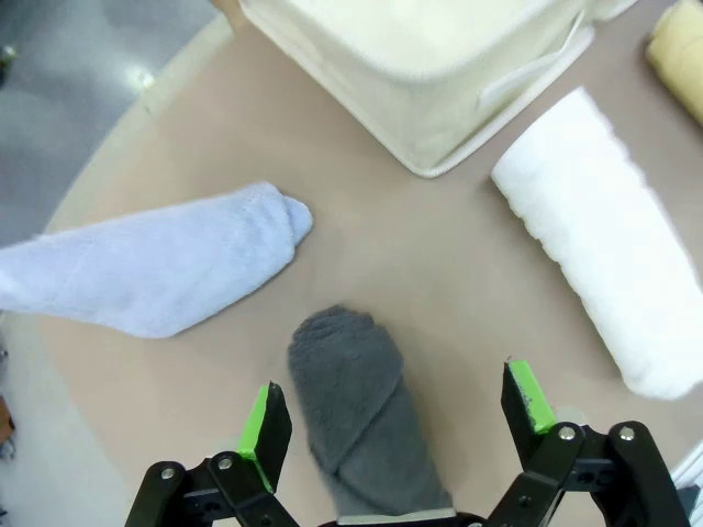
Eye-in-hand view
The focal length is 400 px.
Of the lavender towel located at x=155, y=269 and the white roll located at x=599, y=280, which lies nearer to the camera?
a: the lavender towel b: the white roll

b

Distance from camera: which is greater, the point at x=660, y=135 or the point at x=30, y=456?
a: the point at x=660, y=135 b: the point at x=30, y=456

b

In three-dimensional space, how far apart are the grey roll located at x=352, y=384 and the white roll located at x=599, y=280?
a: 0.17 metres b: 0.33 metres

a

